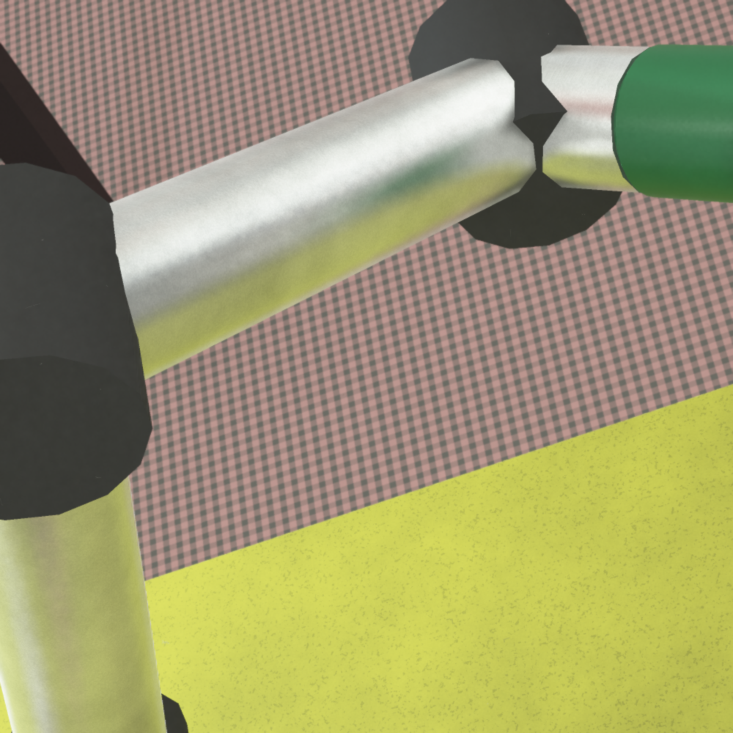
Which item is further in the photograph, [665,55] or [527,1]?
[527,1]

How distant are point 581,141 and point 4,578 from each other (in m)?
0.294

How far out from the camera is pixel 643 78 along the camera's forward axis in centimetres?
87.3

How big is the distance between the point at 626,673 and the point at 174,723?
0.707 ft

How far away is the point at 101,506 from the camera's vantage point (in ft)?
2.452

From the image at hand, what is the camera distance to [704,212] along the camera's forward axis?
216.2 cm

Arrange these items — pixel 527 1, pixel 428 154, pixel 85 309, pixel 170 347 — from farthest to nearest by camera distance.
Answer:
pixel 527 1, pixel 428 154, pixel 170 347, pixel 85 309

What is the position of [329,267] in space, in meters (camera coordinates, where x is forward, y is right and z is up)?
(0.803, -0.013, 0.035)

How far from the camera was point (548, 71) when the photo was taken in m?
0.907

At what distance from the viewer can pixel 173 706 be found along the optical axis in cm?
95.4

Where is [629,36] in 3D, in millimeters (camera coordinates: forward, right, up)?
(2337, 275, 345)

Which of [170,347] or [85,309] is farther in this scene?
[170,347]

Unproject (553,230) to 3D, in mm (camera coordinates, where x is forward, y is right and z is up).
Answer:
(944, 79, 57)

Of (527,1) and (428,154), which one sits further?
(527,1)

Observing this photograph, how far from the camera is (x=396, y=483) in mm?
2108

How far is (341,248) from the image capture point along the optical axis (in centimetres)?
80.6

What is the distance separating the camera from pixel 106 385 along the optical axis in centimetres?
67.4

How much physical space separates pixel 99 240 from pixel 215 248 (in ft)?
0.165

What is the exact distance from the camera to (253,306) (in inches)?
30.31

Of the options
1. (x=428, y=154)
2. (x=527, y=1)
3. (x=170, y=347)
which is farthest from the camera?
(x=527, y=1)

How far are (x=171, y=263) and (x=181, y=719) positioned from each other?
0.290 meters

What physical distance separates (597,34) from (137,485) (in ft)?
2.225

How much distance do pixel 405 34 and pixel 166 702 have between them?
160.3 centimetres
